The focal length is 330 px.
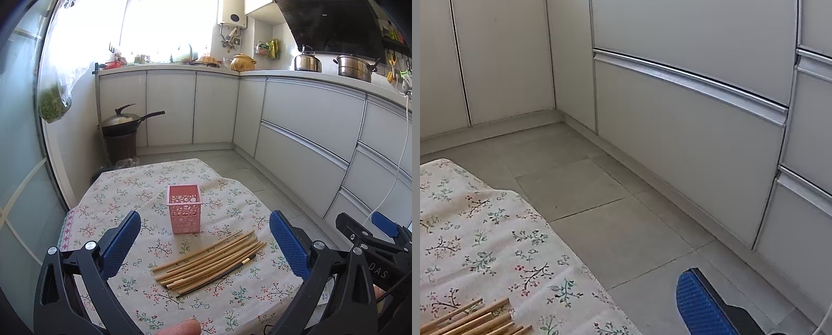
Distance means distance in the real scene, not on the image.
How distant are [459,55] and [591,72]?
562 millimetres

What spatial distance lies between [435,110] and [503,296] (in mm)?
1148

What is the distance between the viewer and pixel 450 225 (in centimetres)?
47.4

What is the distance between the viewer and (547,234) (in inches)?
18.59

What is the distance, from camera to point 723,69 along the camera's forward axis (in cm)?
66.8

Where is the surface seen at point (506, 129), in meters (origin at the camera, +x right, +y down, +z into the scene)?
(-0.545, -0.182, 1.453)

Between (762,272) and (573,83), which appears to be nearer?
(762,272)

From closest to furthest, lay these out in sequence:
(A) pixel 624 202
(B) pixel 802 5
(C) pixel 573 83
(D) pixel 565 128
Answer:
(B) pixel 802 5, (A) pixel 624 202, (C) pixel 573 83, (D) pixel 565 128

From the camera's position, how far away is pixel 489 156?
129.0cm

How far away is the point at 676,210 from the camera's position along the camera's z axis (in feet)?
3.28

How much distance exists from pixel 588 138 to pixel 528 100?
1.115ft

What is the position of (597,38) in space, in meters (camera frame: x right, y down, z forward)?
(-0.081, -0.432, 1.056)

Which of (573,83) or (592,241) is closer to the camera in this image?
(592,241)

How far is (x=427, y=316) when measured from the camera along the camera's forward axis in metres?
0.31

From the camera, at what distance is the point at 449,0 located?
1.06 metres

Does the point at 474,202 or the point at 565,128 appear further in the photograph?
the point at 565,128

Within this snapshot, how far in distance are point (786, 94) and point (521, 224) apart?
1.696ft

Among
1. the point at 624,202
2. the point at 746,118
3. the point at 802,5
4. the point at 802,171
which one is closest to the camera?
the point at 802,5

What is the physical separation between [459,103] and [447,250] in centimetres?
103.6

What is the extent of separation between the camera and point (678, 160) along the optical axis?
0.89 meters

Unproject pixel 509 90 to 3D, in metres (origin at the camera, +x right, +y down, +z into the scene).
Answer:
(-0.505, -0.351, 1.377)

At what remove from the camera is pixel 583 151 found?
1.34m

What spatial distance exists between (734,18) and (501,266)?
2.011 feet
